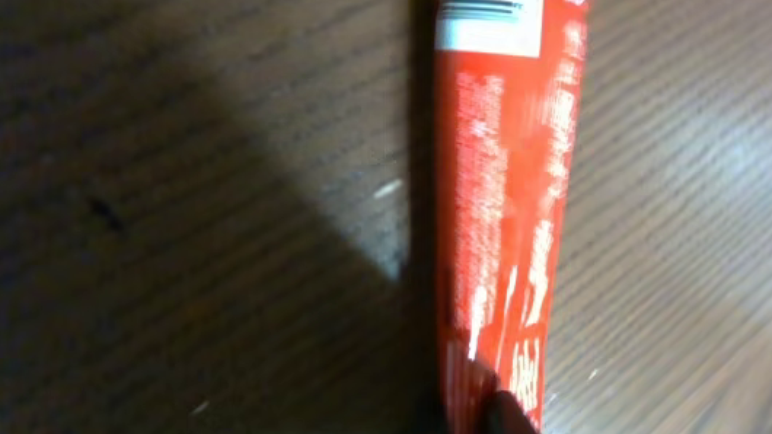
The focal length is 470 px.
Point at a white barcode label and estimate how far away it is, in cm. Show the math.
Position in the image: (488, 13)
Edge pixels: (441, 14), (541, 21)
Apparent span = √((541 - 441)² + (21 - 14)²) = 100 px
Physical span ≈ 1.6 cm
Distance = focal length × physical span / apparent span = 470 × 1.6 / 100 = 7.5 cm
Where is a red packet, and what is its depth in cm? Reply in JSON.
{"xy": [510, 42], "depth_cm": 7.2}
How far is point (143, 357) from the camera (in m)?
0.065
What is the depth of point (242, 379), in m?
0.074
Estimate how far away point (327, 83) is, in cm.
6.8
